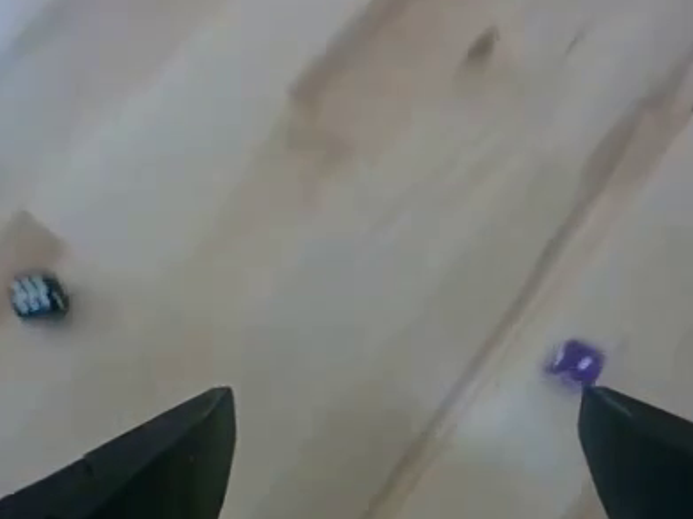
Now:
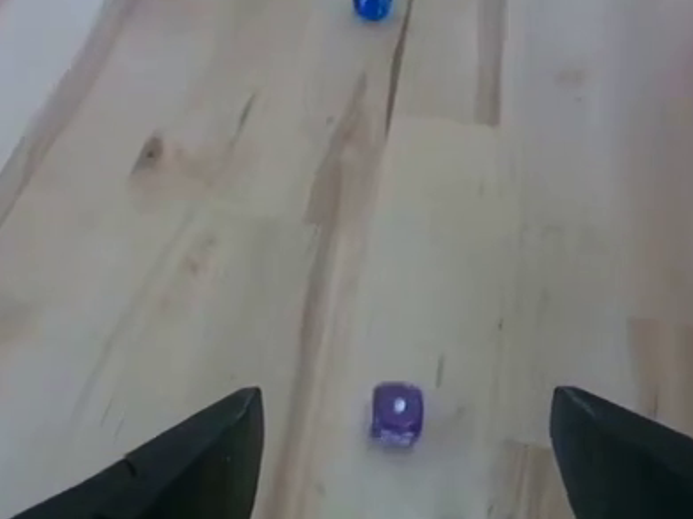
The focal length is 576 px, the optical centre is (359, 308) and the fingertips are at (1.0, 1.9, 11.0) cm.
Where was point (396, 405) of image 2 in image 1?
[581, 363]
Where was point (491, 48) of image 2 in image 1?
out of view
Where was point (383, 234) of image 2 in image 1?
[637, 213]
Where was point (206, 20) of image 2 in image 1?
out of view
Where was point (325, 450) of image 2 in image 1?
[513, 362]
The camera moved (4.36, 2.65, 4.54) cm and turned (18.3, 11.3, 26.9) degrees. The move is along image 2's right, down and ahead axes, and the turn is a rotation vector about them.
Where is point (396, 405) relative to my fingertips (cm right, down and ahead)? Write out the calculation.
Same point in image 1: (581, 363)
Lens distortion: small
With the camera's turn undone = (581, 363) rotated by (-18.3, -11.3, -26.9) degrees = (513, 461)
Shift in x = 513 - 396 = 117 px
Pixels from centre = 513 - 359 = 154 px
Depth = (focal length × move right - pixels from centre × move ahead) / shift = (576 × 4.36 - 154 × 4.54) / 117 = (2511.36 - 699.16) / 117 = 1812.2 / 117 = 15.5 cm
Right of the camera = (x - centre x) × depth / focal length = (396 - 359) × 15.5 / 576 = 1.0 cm
Down from the camera = (y - centre y) × depth / focal length = (405 - 308) × 15.5 / 576 = 2.6 cm
From the fingertips = (right, down, depth) - fingertips = (1.0, 2.6, 15.5) - (1.0, 1.9, 11.0) = (0.0, 0.7, 4.5) cm
Would the fingertips close on that exact spot? no
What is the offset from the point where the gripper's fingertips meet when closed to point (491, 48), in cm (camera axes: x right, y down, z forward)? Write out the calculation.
Same point in image 1: out of view, so can't triangulate
Estimated depth ≈ 25.4 cm
Right of the camera = (x - centre x) × depth / focal length = (491 - 359) × 25.4 / 576 = 5.8 cm
Down from the camera = (y - centre y) × depth / focal length = (48 - 308) × 25.4 / 576 = -11.5 cm
From the fingertips = (right, down, depth) - fingertips = (5.8, -11.5, 25.4) - (1.0, 1.9, 11.0) = (4.8, -13.4, 14.4) cm
Would the fingertips close on that exact spot? no
